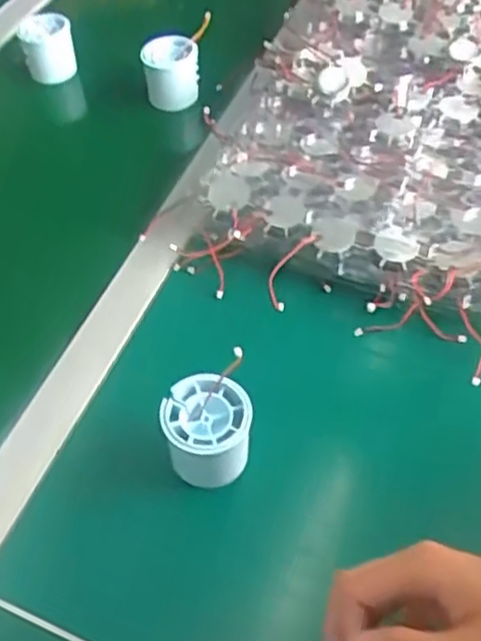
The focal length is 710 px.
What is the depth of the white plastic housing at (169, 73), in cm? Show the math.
Edges: (170, 35), (170, 112)
Physical size: about 7.9 cm
Size in the image = 112 - 35 = 77 px
Depth = focal length * physical size / size in the image = 710 * 7.9 / 77 = 72.8 cm
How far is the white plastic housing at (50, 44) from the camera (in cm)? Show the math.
Edges: (40, 13), (53, 85)
Physical size: about 7.8 cm
Size in the image = sqrt((53 - 40)^2 + (85 - 13)^2) = 73 px
Depth = focal length * physical size / size in the image = 710 * 7.8 / 73 = 75.9 cm
